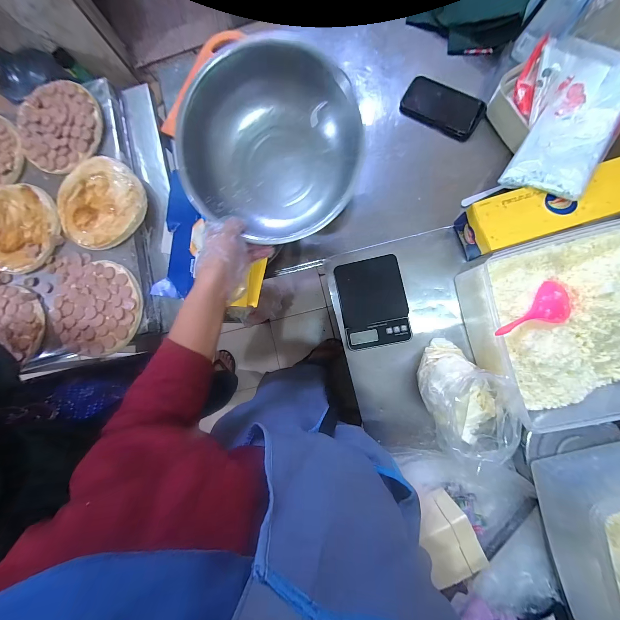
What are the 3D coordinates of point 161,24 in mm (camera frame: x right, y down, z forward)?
(-717, -1377, 1269)

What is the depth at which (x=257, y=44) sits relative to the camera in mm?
344

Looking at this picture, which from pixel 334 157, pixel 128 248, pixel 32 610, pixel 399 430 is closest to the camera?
pixel 32 610

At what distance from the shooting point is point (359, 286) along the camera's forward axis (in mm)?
531

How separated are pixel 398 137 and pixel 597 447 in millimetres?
687

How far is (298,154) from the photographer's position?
0.440 meters

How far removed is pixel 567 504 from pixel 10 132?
4.271 ft

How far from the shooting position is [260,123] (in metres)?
0.422

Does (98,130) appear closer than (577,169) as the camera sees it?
No

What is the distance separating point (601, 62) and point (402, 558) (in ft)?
2.795

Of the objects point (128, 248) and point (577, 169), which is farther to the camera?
point (128, 248)

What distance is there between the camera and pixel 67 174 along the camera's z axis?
58.4 centimetres

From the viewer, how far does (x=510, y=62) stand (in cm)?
57.8

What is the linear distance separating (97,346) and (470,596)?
33.58 inches

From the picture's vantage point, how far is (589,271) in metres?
0.433

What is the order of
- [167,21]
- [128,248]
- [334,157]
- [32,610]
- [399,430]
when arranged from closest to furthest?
[32,610] → [334,157] → [399,430] → [128,248] → [167,21]

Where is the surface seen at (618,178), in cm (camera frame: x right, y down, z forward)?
(51.7, -22.0, 44.2)

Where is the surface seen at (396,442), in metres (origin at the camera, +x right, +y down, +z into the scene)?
(0.170, 0.261, 0.519)

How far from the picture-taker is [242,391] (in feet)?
4.235

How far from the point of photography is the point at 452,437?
0.393 meters

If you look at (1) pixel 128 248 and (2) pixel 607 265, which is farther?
(1) pixel 128 248

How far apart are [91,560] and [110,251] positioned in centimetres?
61.7

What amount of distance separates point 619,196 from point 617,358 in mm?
280
